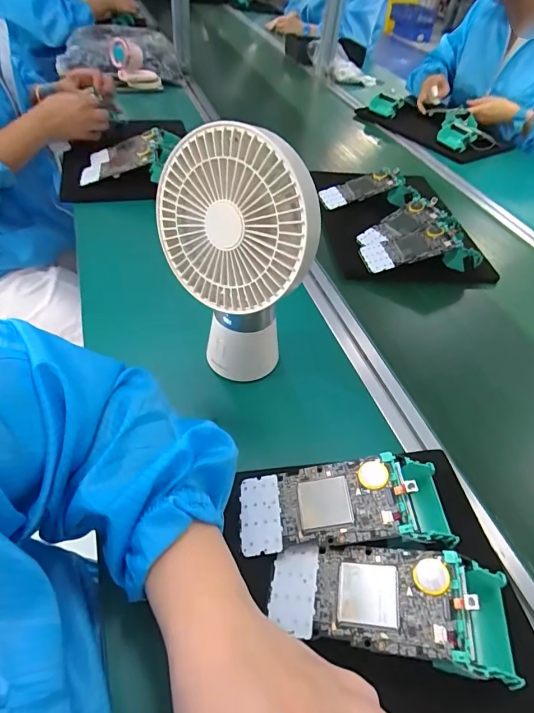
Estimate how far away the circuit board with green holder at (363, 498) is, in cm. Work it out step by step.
Edges: (239, 510), (440, 502)
True size ≈ 16.7 cm
Apparent size = √((440 - 239)² + (510 - 502)²) = 201 px
Focal length ≈ 420 px
Distance from the camera = focal length · true size / apparent size = 420 · 16.7 / 201 = 34.9 cm
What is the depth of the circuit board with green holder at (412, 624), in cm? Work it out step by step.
Edges: (273, 575), (509, 632)
True size ≈ 17.8 cm
Apparent size = √((509 - 273)² + (632 - 575)²) = 243 px
Distance from the camera = focal length · true size / apparent size = 420 · 17.8 / 243 = 30.8 cm
